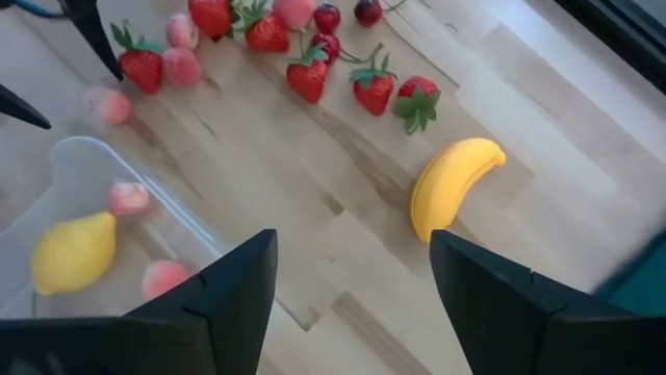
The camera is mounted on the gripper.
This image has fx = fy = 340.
In a per-half count of items, which half's total, right or left, does the lemon at column 72, row 251 not add to?
right
If this photo were mirrored left-to-right, would the banana at column 449, row 186 then appear to the right of the lemon at column 72, row 251?
no
Which direction, left or right, would you tug the banana at column 449, row 186 to get it nearer the middle of the image?
left
